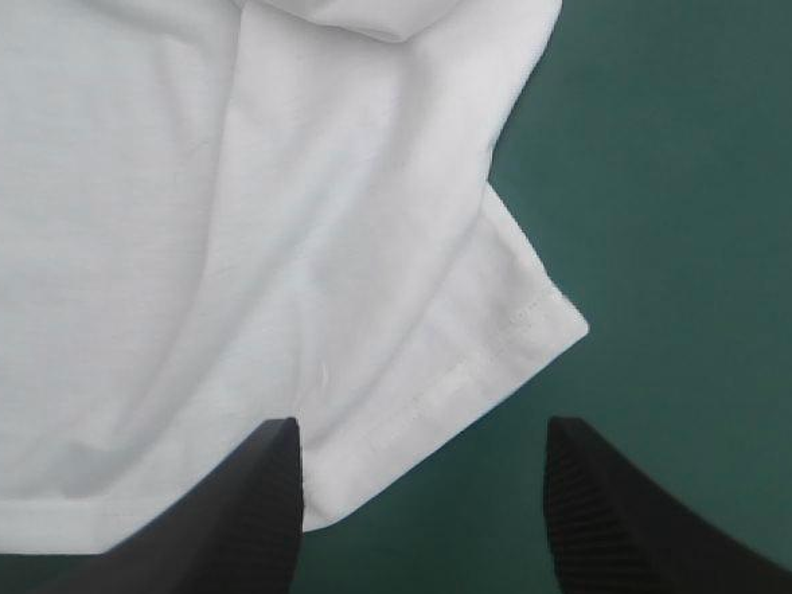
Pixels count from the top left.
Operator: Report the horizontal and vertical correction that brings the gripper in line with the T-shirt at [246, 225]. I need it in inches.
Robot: left 2.7, up 0.2
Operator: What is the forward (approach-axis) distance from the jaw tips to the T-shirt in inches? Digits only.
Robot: 6.0
